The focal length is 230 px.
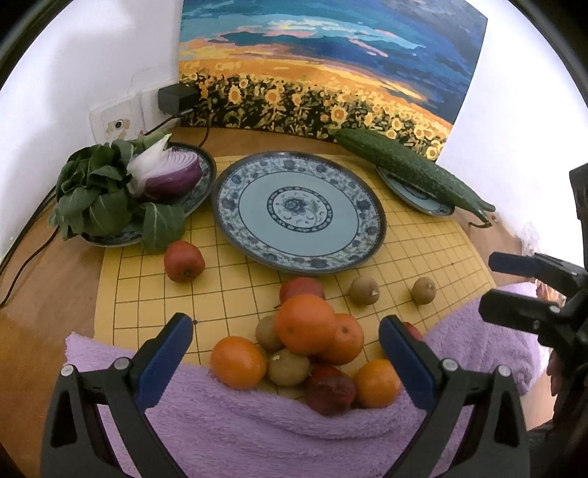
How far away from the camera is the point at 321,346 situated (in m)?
0.11

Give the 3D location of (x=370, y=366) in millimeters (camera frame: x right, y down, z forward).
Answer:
(56, 75, 125)

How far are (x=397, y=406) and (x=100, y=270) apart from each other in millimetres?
267

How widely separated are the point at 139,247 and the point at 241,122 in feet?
0.91

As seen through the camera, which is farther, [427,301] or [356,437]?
[427,301]

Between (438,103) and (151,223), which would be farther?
(438,103)

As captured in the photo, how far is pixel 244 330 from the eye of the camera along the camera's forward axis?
15.2cm

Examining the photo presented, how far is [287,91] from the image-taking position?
0.29m

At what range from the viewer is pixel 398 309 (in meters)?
0.18

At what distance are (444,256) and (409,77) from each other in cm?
28.4

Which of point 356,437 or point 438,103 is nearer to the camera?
point 356,437

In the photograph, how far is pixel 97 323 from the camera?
129mm

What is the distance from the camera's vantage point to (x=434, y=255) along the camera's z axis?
225 mm

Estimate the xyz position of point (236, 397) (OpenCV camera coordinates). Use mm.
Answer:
(-28, 87, 111)

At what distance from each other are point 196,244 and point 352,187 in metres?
0.19

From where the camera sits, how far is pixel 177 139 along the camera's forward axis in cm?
30.7

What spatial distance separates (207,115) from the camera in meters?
0.32

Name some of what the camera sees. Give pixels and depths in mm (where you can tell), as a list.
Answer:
- yellow grid mat (422,265): 212 mm
- loose red apple (183,261): 149 mm
- top orange (305,324): 111 mm
- kiwi (269,333): 134 mm
- greens (92,192)
